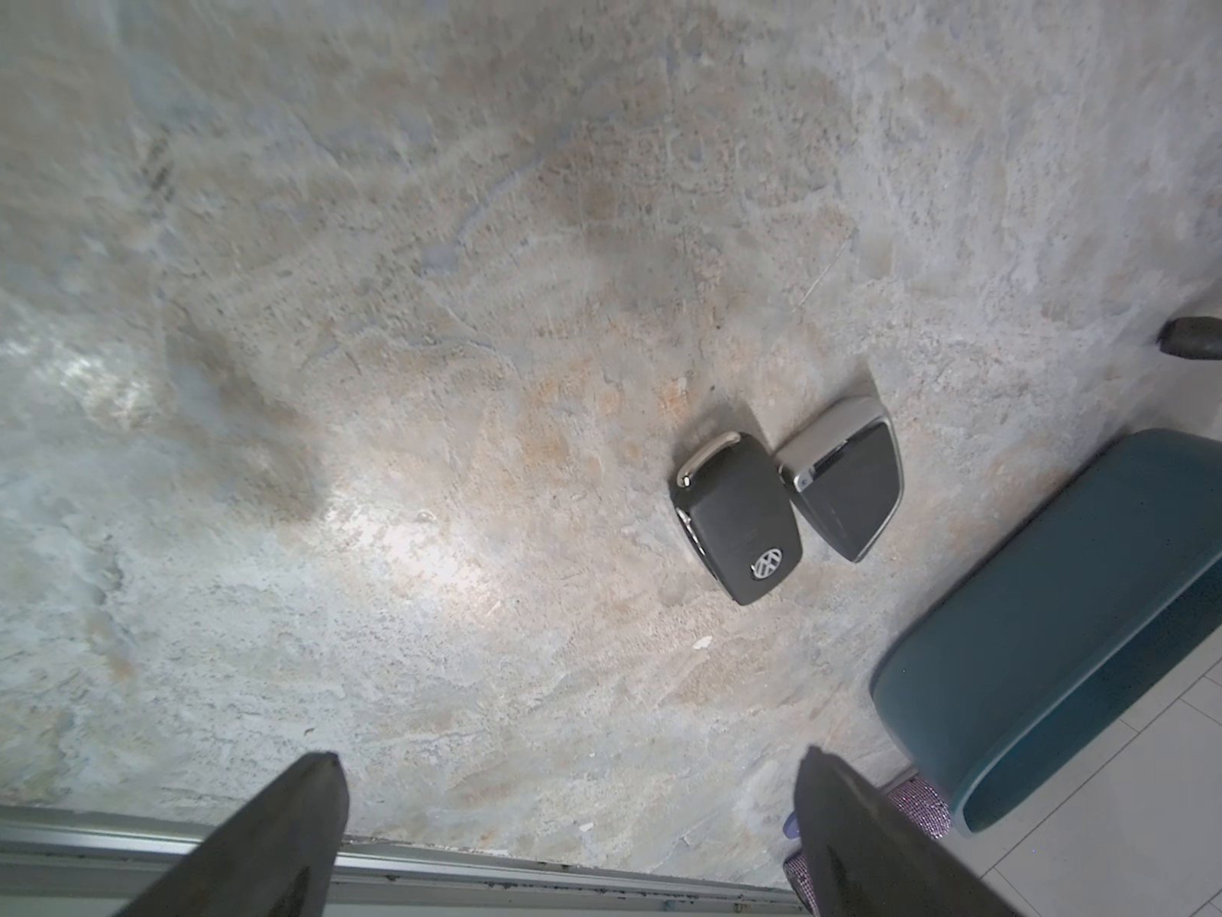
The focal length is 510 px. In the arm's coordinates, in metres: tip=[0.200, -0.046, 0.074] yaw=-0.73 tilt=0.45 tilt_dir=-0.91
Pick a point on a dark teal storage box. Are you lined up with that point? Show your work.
Dark teal storage box: pixel (1125, 571)
Going straight down, the gripper lands at: (475, 558)
Gap right in the image ≈ 0.297 m
Gap up in the image ≈ -0.072 m
Image right, in the arm's axes = (cos(yaw), sin(yaw)) = (cos(-0.73), sin(-0.73)) = (0.745, -0.667)
Image up, in the arm's axes = (-sin(yaw), cos(yaw)) = (0.667, 0.745)
Move = gap right × image right + gap up × image up = 0.297 × (0.745, -0.667) + (-0.072) × (0.667, 0.745) = (0.173, -0.252) m
New position = tip + move = (0.200, -0.046) + (0.173, -0.252) = (0.373, -0.298) m
Length of the move = √(0.173² + (-0.252)²) = 0.306 m
Lined up (within 0.02 m)? 0.306 ≥ 0.02, so no
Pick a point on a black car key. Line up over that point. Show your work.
Black car key: pixel (728, 494)
Going straight down, the gripper lands at: (475, 558)
Gap right in the image ≈ 0.073 m
Gap up in the image ≈ 0.008 m
Image right, in the arm's axes = (cos(yaw), sin(yaw)) = (cos(-0.73), sin(-0.73)) = (0.745, -0.667)
Image up, in the arm's axes = (-sin(yaw), cos(yaw)) = (0.667, 0.745)
Move = gap right × image right + gap up × image up = 0.073 × (0.745, -0.667) + 0.008 × (0.667, 0.745) = (0.060, -0.043) m
New position = tip + move = (0.200, -0.046) + (0.060, -0.043) = (0.260, -0.089) m
Length of the move = √(0.060² + (-0.043)²) = 0.074 m
Lined up to begin with (within 0.02 m)? 0.074 ≥ 0.02, so no
